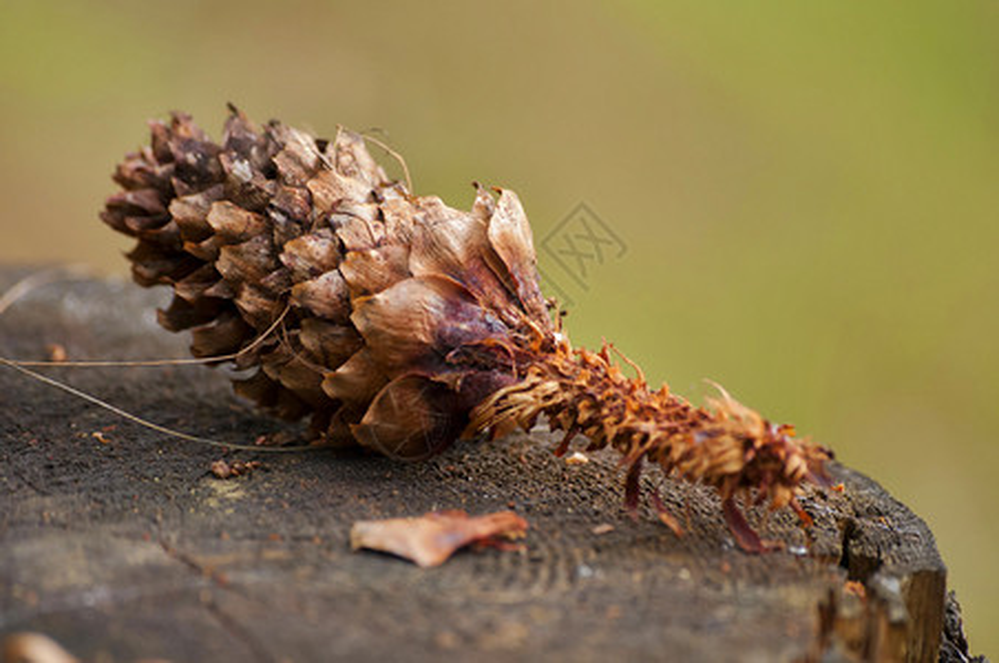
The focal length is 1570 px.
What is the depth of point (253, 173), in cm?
22.7
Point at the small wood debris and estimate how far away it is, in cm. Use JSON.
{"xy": [438, 533], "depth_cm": 19.0}
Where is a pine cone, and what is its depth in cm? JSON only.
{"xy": [401, 314], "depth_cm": 20.8}
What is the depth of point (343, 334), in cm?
21.3
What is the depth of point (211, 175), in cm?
23.3
